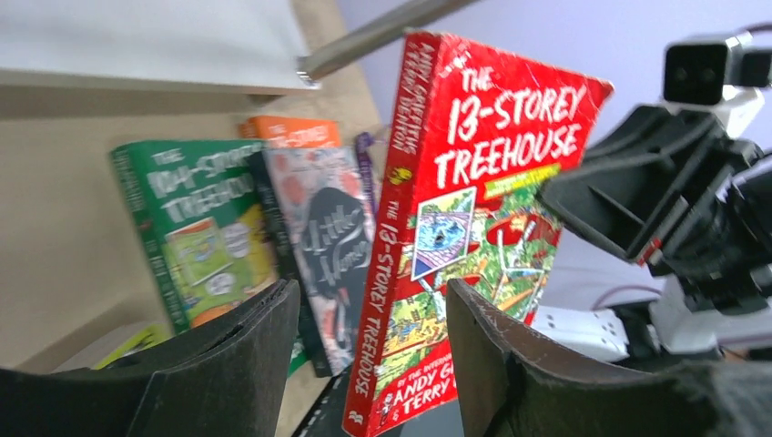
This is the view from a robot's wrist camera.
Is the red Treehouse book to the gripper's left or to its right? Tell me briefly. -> Easy: right.
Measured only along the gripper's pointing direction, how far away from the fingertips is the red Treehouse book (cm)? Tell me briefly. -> Roughly 6.9 centimetres.
